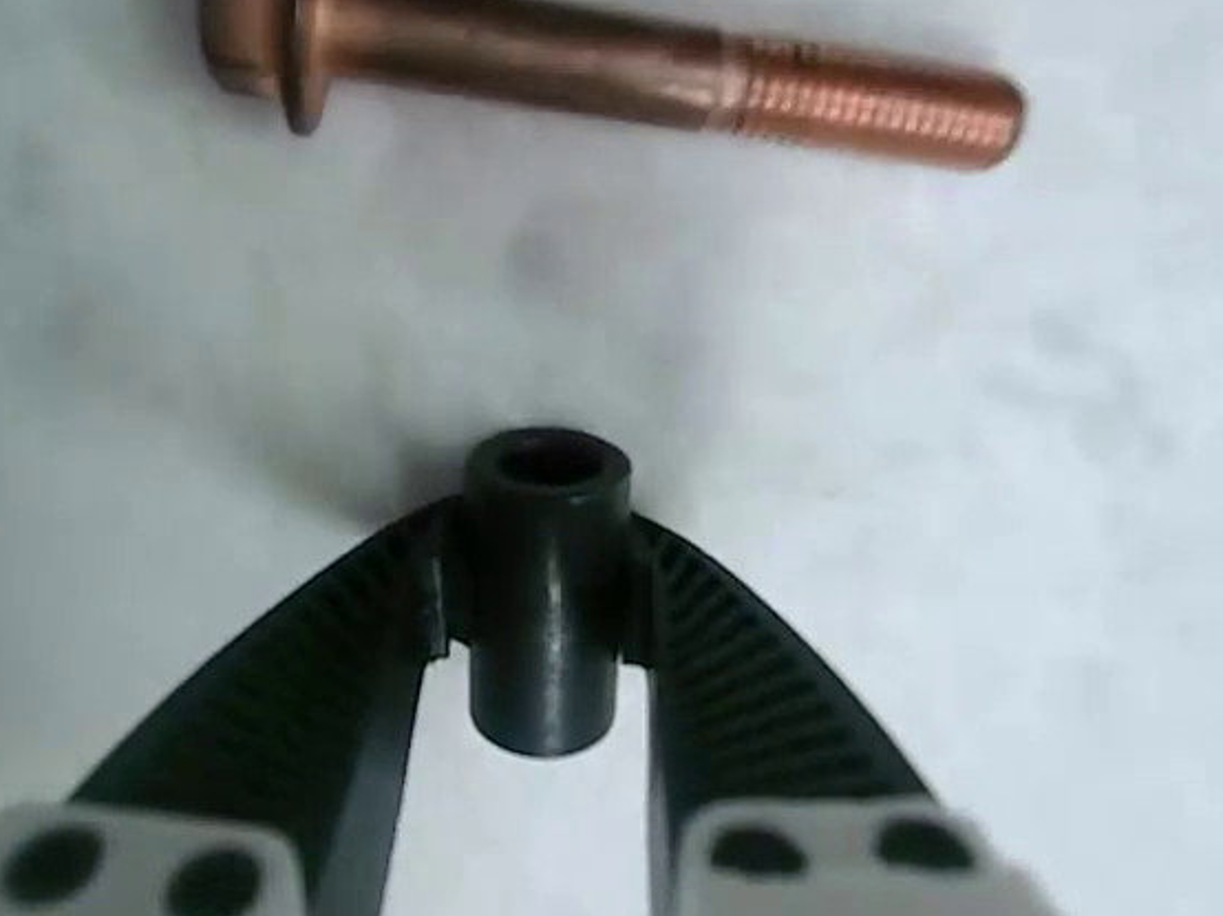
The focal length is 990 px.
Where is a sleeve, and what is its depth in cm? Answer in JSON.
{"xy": [546, 627], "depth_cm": 12.8}
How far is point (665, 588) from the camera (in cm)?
11.6
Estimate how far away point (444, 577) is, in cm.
12.7
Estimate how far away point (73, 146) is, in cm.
12.8
